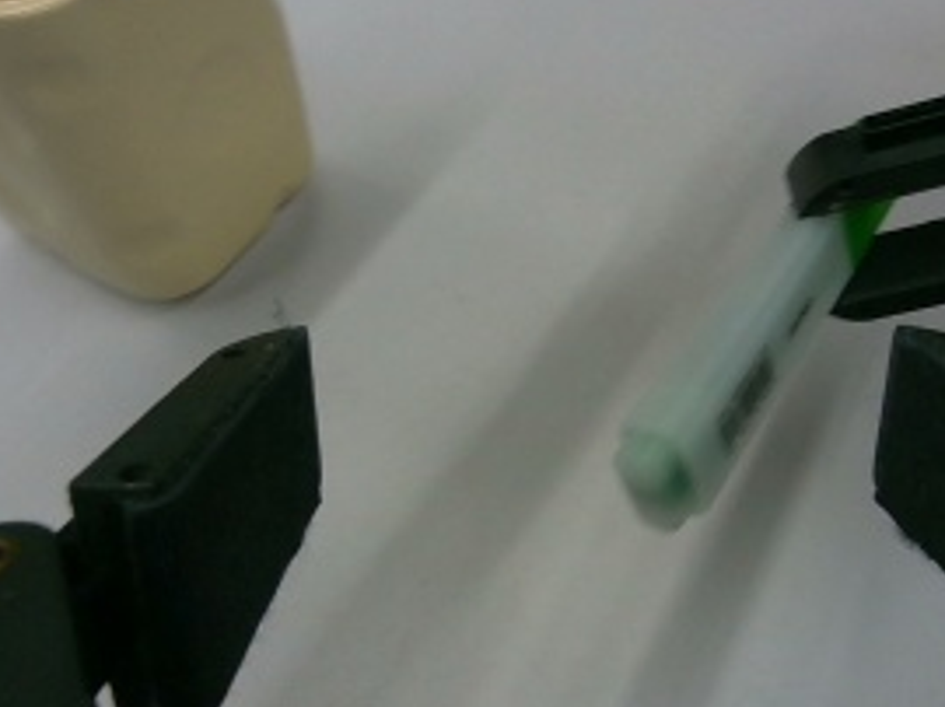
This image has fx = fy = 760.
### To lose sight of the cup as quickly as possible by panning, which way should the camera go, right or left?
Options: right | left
right

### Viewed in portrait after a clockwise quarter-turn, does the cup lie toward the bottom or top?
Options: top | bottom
top

